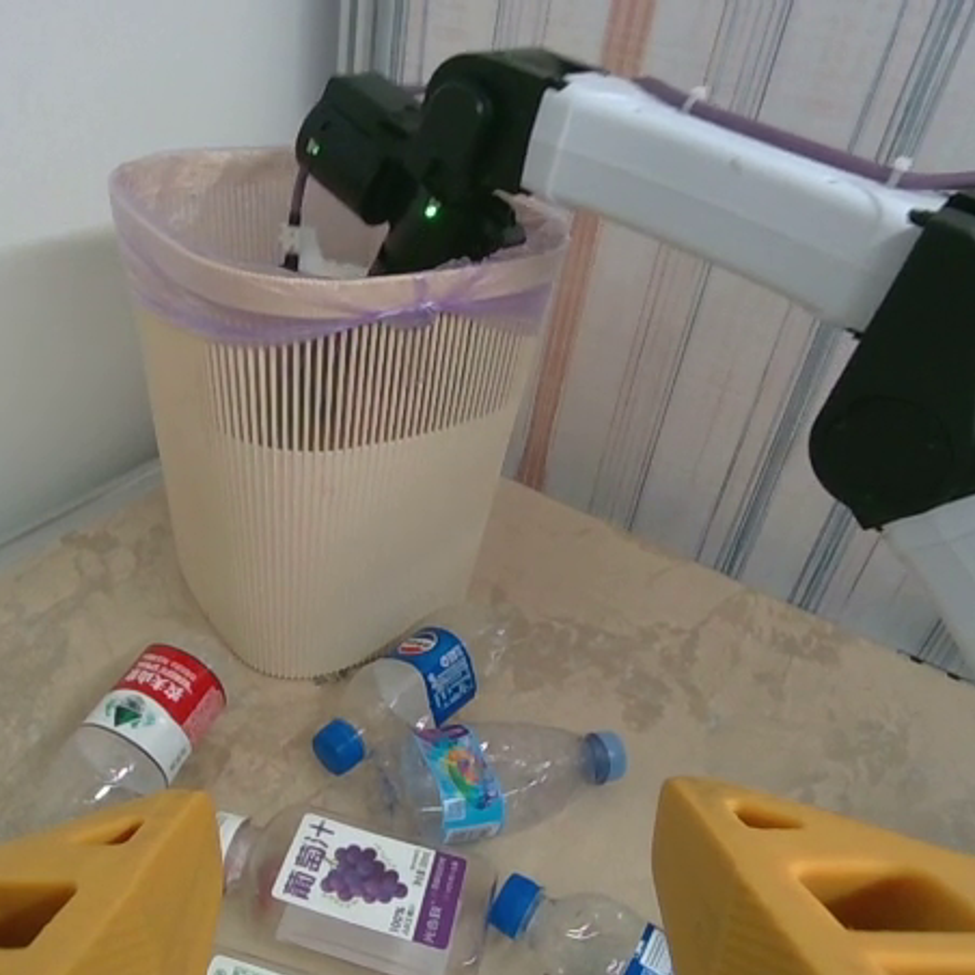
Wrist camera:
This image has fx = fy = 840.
**Give the vertical distance between the gripper's pointing direction and the cap near 514,904 in the hand-mounted camera view. [cm] Number only. Use signs: + is up.**
-30.2

**sideways move needed to align with the cap near 514,904 (cm)? Number only. Use signs: + is right.**
+4.5

**In gripper-forward terms, how far away is the cap near 514,904 from the tips (cm)? Number only.**
23.3

